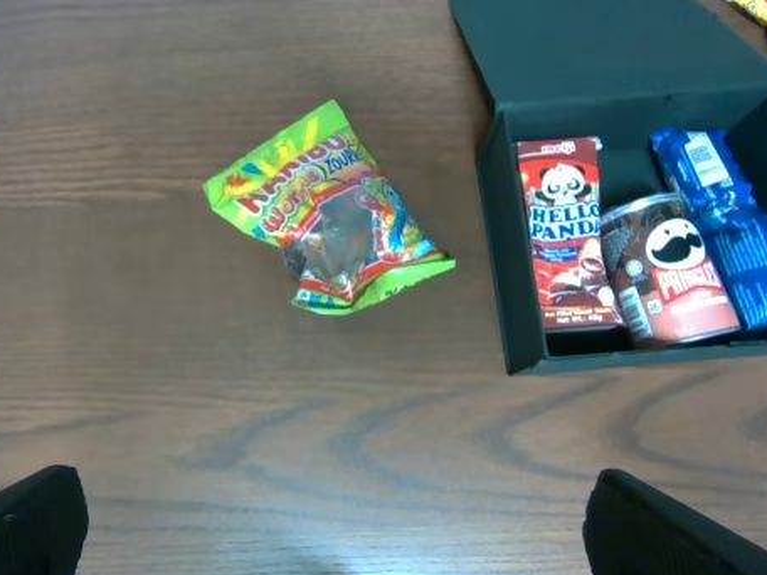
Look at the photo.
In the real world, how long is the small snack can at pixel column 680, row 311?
0.101 m

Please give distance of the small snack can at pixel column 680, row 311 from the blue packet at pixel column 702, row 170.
0.122 m

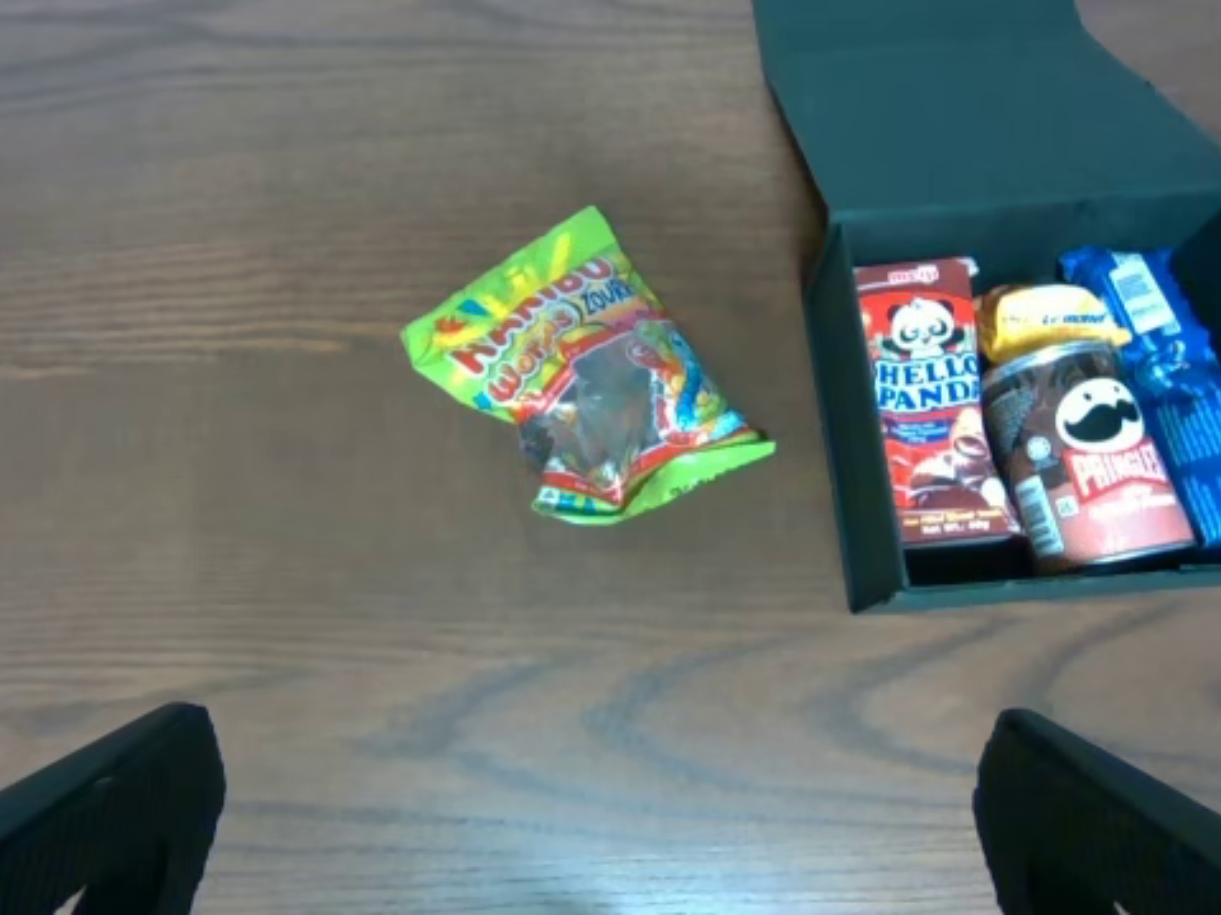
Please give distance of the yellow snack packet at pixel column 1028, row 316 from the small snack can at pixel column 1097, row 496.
0.095 m

